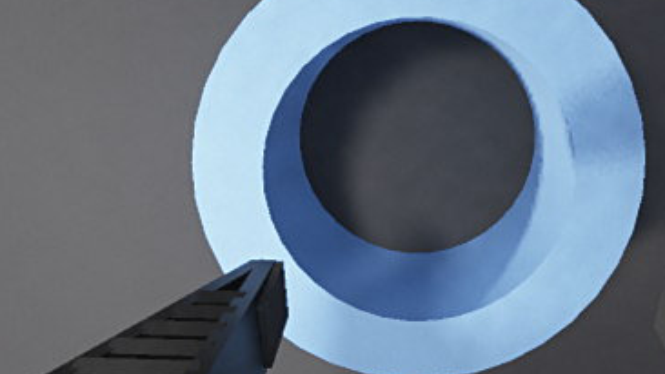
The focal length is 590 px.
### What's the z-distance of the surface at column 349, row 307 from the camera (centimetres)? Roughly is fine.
The camera is 15 cm from the surface at column 349, row 307.

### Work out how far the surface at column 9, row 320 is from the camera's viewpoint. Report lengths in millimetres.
It's 222 mm away.

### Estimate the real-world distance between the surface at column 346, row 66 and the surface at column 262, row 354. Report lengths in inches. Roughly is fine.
roughly 4 in

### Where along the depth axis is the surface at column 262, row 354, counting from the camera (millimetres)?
106 mm or so.

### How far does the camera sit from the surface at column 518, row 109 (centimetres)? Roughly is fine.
I'd estimate 18 cm.

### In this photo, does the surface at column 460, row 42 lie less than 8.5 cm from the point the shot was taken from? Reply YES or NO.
NO.

